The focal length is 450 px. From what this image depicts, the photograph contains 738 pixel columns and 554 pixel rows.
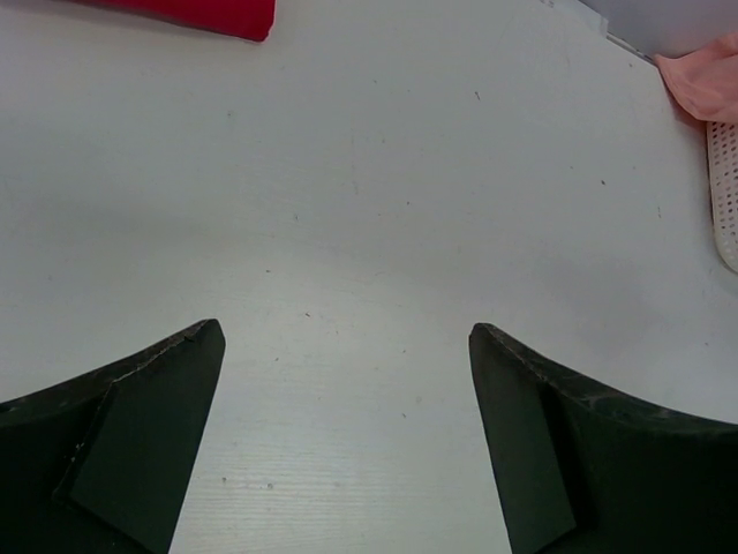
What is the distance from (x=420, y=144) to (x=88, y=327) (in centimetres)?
32.8

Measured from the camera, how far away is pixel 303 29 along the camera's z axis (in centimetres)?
41.0

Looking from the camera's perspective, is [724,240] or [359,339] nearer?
[359,339]

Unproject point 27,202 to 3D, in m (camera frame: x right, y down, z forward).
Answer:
(-0.222, -0.053, 0.298)

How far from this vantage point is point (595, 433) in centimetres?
6.9

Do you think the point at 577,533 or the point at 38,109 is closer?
the point at 577,533

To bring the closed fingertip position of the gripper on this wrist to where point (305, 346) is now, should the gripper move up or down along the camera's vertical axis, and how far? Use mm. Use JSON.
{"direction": "down", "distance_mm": 36}

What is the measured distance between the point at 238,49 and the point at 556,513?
40.5 cm

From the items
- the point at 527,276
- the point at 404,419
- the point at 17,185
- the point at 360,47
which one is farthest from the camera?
the point at 527,276

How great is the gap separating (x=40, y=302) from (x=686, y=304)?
717 mm

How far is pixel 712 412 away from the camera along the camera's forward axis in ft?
1.930

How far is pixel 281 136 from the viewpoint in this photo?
1.262 ft

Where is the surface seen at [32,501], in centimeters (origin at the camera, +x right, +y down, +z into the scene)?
(-4.9, 3.3, 6.7)

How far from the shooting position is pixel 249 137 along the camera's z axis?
0.372 meters

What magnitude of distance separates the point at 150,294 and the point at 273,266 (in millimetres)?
93

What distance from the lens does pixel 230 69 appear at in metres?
0.373

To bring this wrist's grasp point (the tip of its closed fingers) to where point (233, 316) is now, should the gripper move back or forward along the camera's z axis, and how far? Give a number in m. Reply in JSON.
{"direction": "forward", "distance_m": 0.195}

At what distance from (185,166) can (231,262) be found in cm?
8.1

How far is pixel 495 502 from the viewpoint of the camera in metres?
0.420

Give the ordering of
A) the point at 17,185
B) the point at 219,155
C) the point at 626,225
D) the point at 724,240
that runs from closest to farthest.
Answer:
the point at 17,185 < the point at 219,155 < the point at 626,225 < the point at 724,240

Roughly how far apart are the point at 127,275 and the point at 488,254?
1.080 ft

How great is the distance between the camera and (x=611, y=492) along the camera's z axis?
0.214ft

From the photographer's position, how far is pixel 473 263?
0.452m

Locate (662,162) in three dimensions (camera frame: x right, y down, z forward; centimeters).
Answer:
(42.3, -16.7, 62.7)

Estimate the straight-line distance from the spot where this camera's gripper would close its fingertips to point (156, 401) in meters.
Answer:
0.063

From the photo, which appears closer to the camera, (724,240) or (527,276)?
(527,276)

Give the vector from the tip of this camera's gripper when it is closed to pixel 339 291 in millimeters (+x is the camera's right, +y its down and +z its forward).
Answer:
(-12, -8, 236)
